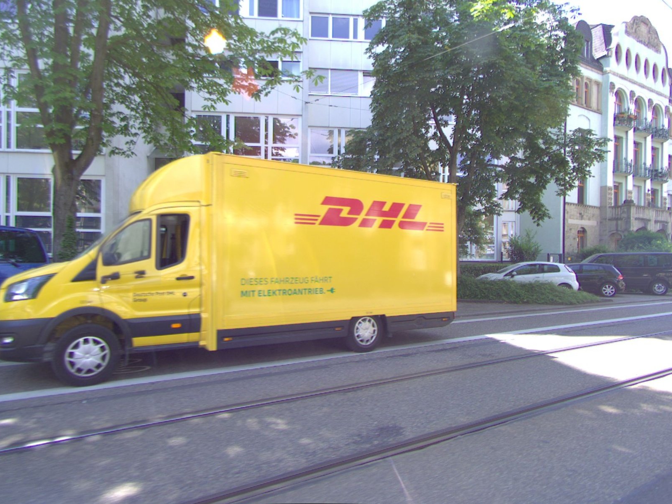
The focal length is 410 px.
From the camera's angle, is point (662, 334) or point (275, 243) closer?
point (275, 243)

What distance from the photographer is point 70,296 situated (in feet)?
15.0

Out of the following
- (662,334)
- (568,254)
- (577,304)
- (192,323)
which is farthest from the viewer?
(568,254)

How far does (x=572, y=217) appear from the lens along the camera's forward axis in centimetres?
3127

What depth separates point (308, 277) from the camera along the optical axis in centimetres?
607

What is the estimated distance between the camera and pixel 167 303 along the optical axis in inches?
202

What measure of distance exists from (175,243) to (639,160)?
3936cm

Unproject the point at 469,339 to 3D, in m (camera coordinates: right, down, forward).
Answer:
(2.44, 1.55, 7.71)

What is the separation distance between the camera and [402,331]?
8456 millimetres

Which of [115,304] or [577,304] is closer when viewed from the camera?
[115,304]

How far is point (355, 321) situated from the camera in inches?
261

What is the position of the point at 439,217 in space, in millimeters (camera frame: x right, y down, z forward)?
(1844, -589, 7521)

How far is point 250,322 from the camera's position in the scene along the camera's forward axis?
561 cm

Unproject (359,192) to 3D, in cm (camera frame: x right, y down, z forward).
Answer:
(37, -92, 664)

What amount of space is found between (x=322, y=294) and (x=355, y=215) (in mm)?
1330

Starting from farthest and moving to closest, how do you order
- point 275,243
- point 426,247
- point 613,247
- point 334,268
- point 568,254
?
point 568,254 > point 613,247 > point 426,247 > point 334,268 > point 275,243

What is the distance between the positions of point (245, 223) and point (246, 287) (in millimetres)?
847

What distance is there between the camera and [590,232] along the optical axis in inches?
1285

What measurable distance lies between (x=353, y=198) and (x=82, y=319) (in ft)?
13.4

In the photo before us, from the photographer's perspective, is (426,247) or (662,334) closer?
(426,247)

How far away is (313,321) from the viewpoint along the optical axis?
6226 millimetres

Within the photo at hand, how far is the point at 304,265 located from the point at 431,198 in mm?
2811

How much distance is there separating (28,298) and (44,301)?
153 millimetres
